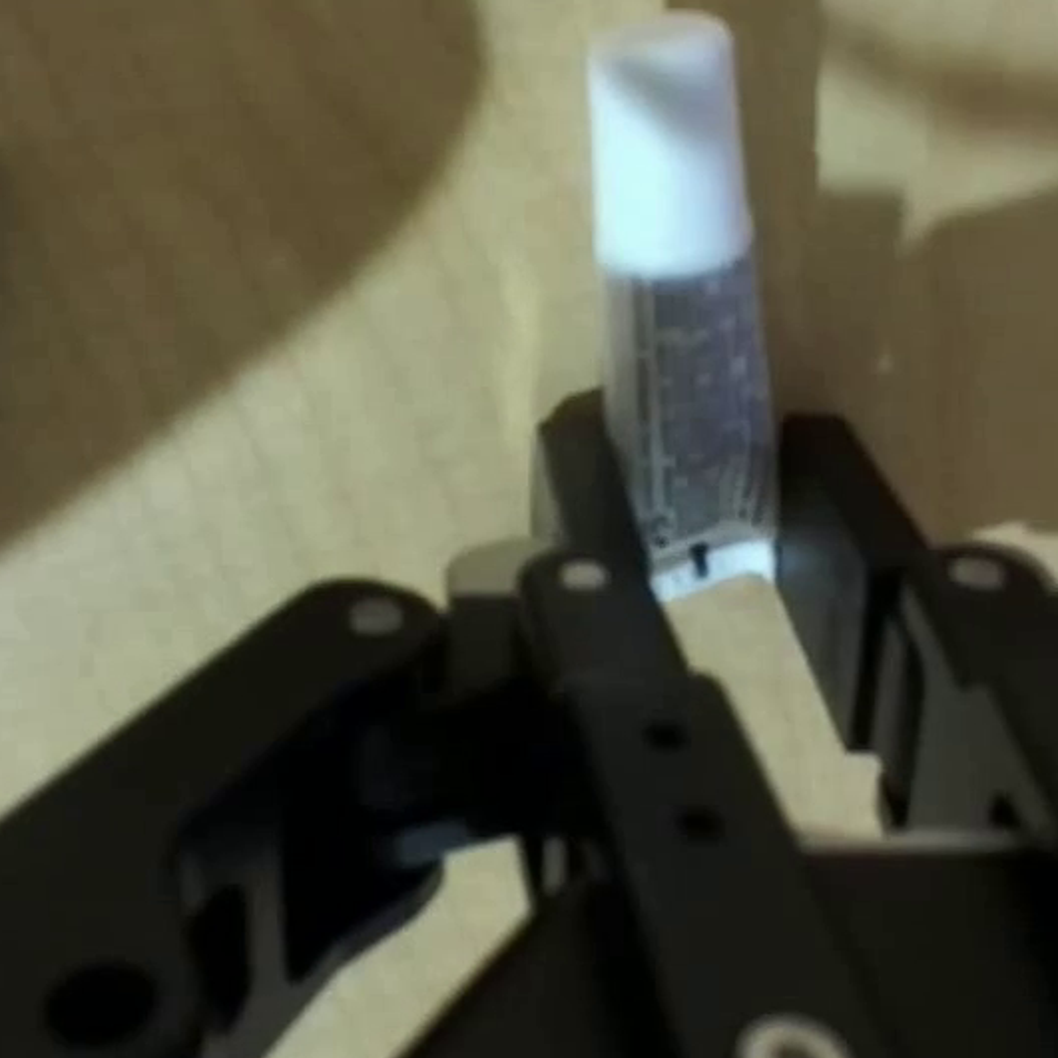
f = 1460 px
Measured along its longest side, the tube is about 6.2 cm.
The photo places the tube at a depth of 15.2 cm.
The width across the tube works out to 1.6 cm.
